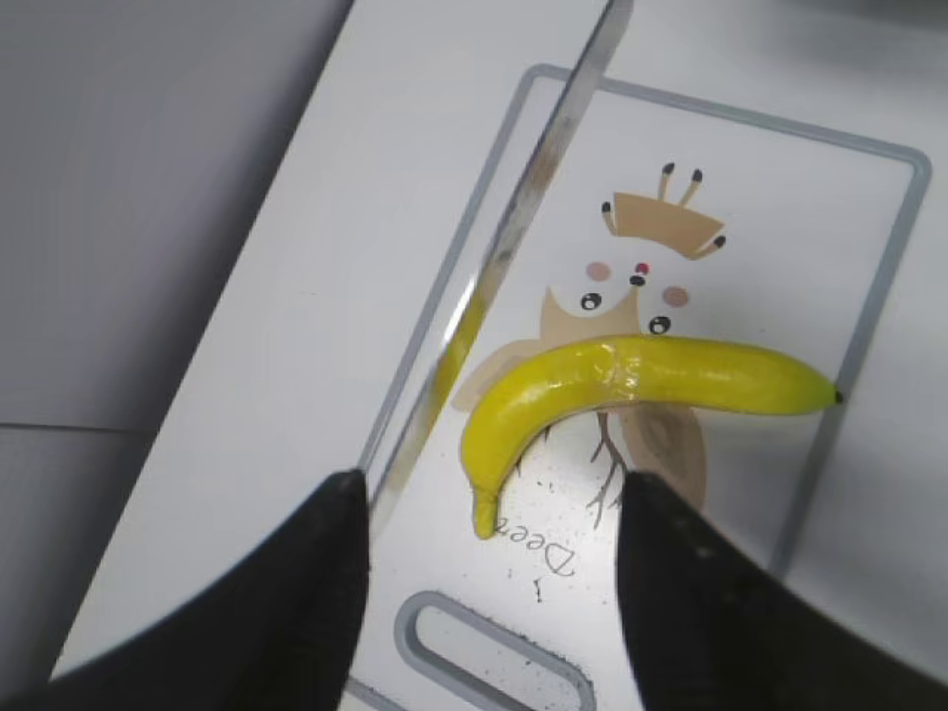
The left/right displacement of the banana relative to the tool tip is 6.3 centimeters to the right.
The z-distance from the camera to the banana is 35.4 centimeters.
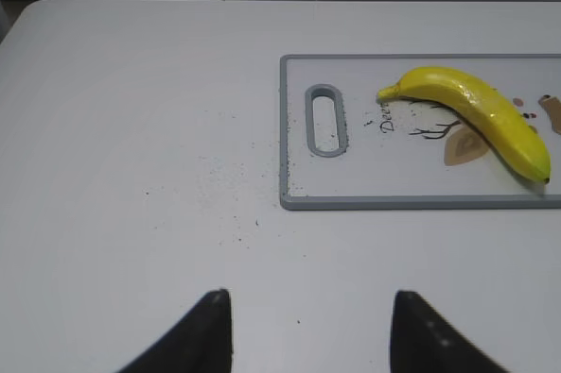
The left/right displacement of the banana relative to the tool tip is 16.6 centimeters to the right.
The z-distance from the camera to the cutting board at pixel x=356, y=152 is 45.7 centimeters.
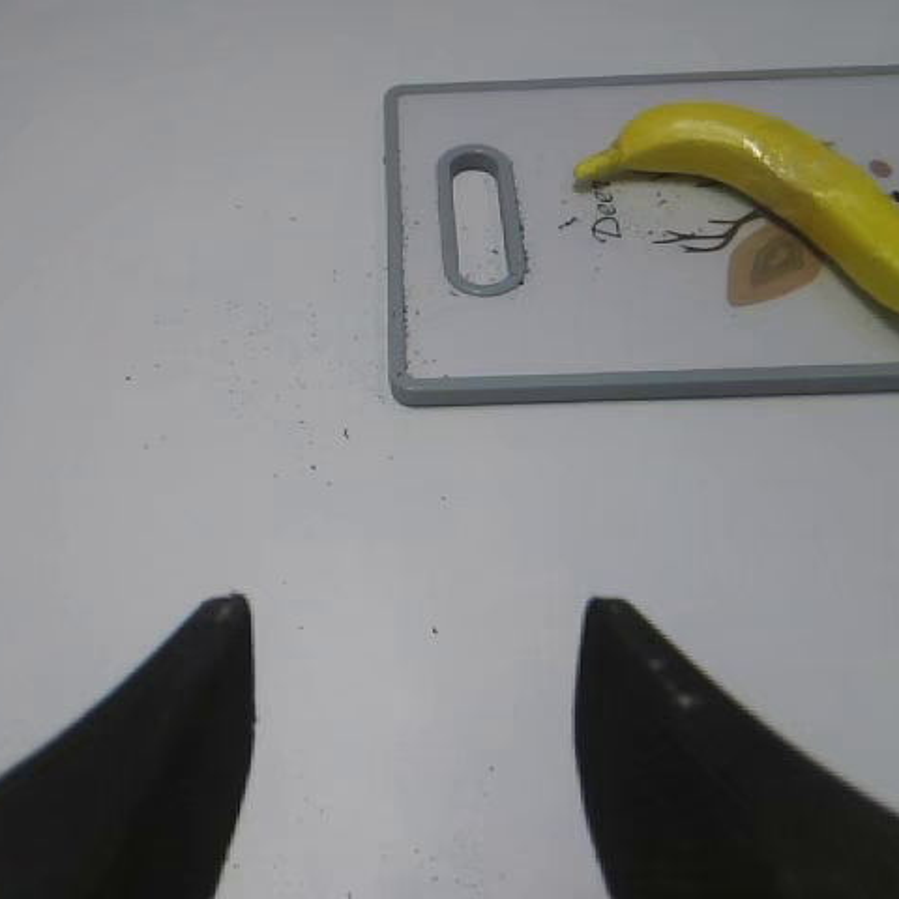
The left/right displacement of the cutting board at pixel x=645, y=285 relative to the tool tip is 11.3 centimeters to the right.
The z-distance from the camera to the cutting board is 43.9 centimeters.
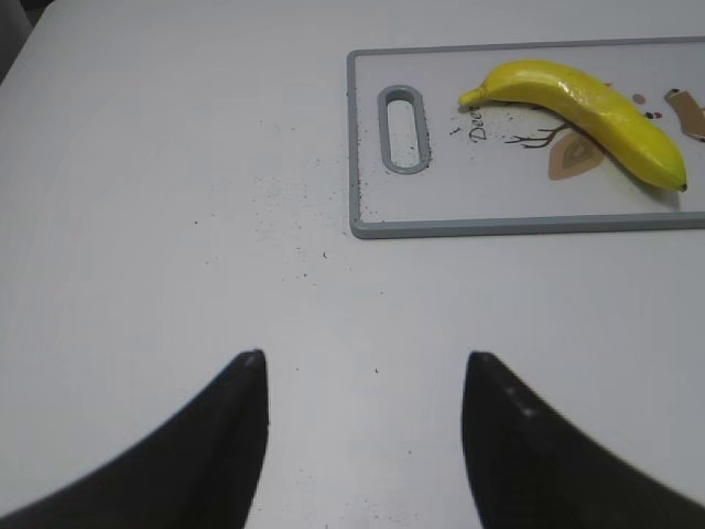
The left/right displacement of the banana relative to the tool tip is 16.2 centimeters to the right.
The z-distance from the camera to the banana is 44.9 centimeters.
